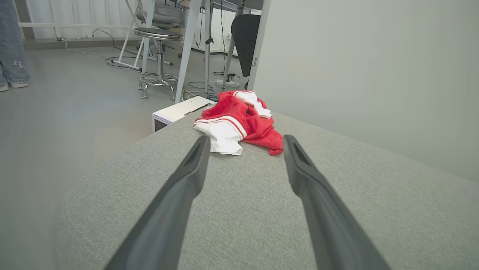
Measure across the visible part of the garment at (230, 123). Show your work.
Physical span ≈ 17.5 cm
Endpoints: (194, 123), (272, 123)
Span in the image = 272 - 194 = 78 px
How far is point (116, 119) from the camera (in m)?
1.066
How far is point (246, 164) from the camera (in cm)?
32.6
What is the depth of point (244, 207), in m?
0.256
